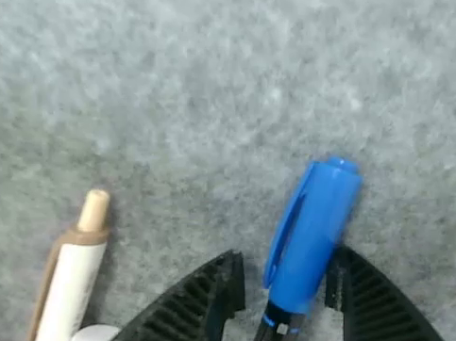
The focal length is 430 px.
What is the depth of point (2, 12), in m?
0.105
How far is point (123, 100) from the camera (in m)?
0.111
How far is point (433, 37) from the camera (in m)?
0.102
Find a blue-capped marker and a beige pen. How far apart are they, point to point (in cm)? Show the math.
Blue-capped marker: at (314, 219), depth ≈ 11.2 cm
Beige pen: at (75, 256), depth ≈ 11.8 cm
Offset across the image ≈ 6.6 cm
Depth offset = 11.8 − 11.2 = 0.6 cm
Straight-line distance = √(offset across the image² + depth offset²) = √(6.6² + 0.6²) = 6.6 cm
